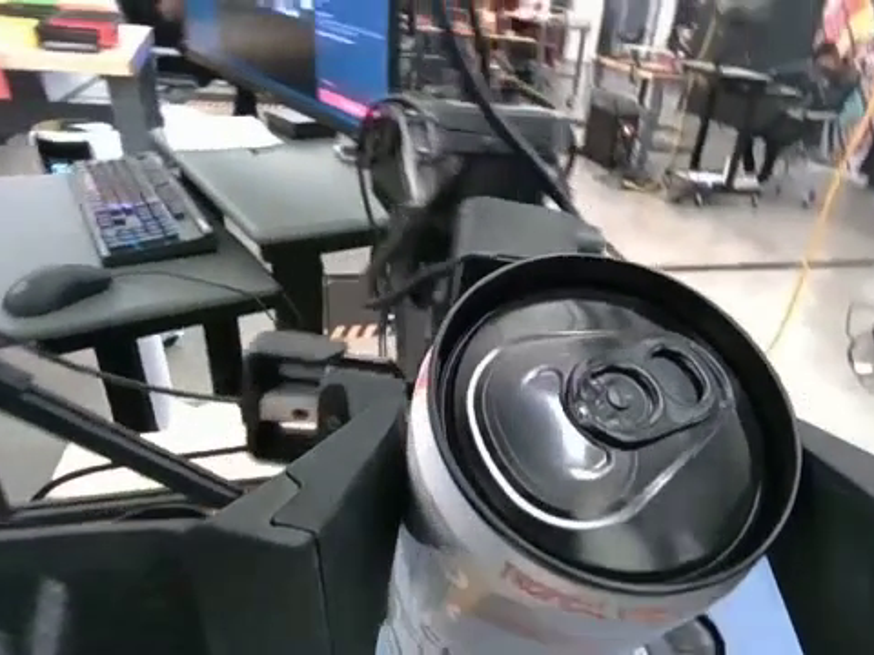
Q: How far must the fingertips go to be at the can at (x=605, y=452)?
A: ~2.8 centimetres
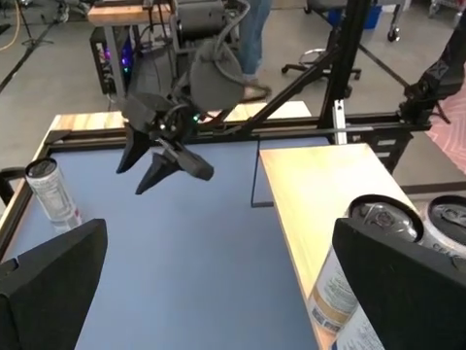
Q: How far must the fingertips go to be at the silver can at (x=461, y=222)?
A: ~25.7 centimetres
